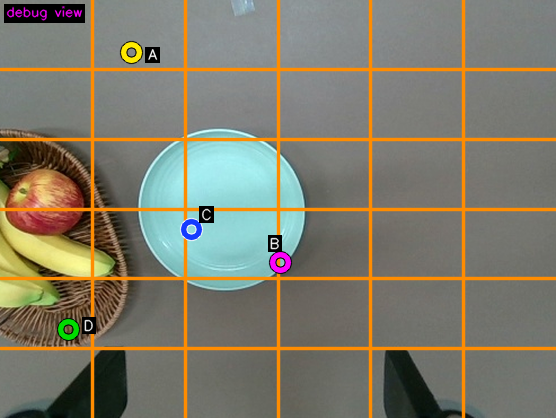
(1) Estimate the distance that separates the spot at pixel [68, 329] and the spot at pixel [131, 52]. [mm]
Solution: 355 mm.
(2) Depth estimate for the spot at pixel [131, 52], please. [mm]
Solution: 499 mm.
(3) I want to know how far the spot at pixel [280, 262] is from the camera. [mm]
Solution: 539 mm.
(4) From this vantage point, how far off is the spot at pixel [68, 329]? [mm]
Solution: 567 mm.
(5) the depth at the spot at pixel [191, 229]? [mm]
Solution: 547 mm.
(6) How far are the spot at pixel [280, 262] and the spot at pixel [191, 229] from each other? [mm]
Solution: 118 mm.
